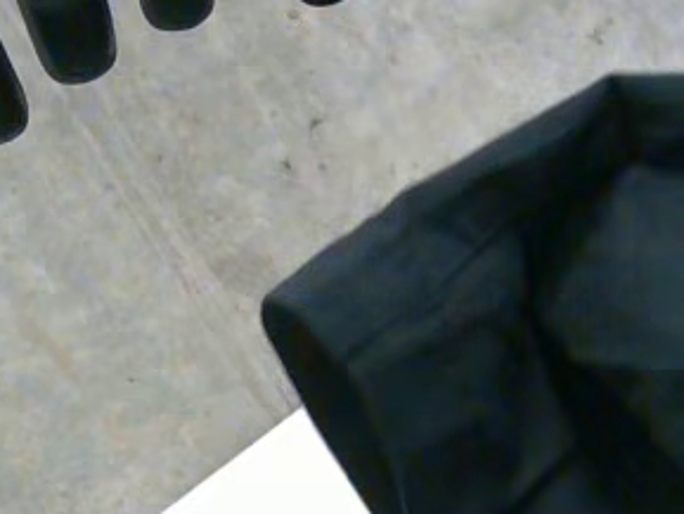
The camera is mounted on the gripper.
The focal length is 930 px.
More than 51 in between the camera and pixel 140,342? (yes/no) No.
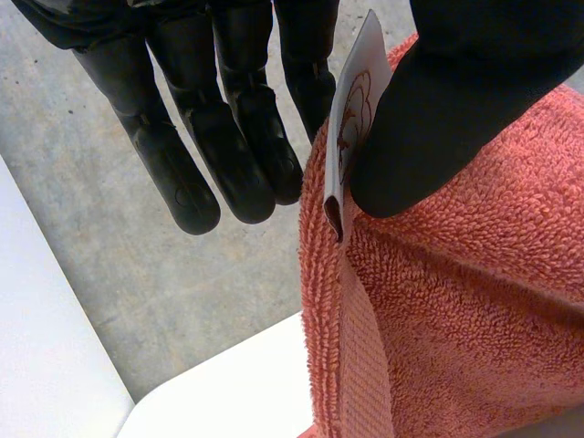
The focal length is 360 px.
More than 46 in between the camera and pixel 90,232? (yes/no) No.
